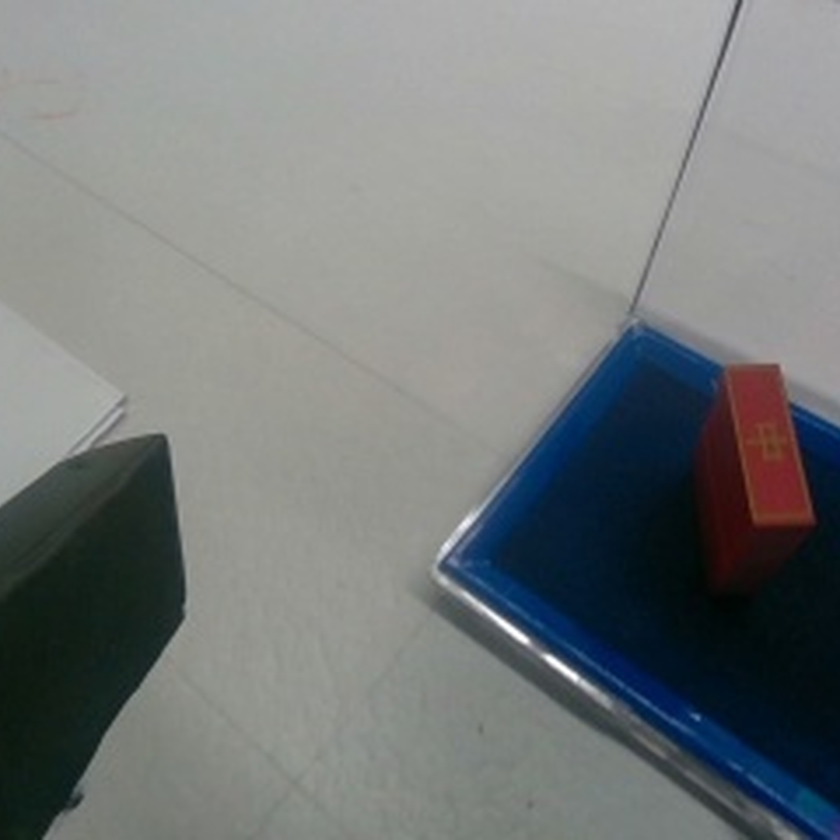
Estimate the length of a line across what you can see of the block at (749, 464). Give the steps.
True size ≈ 4.3 cm
Edge pixels: (738, 364), (763, 579)
Apparent size = √((763 − 738)² + (579 − 364)²) = 216 px
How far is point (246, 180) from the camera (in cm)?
26.7
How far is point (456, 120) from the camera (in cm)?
27.2
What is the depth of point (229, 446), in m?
0.213
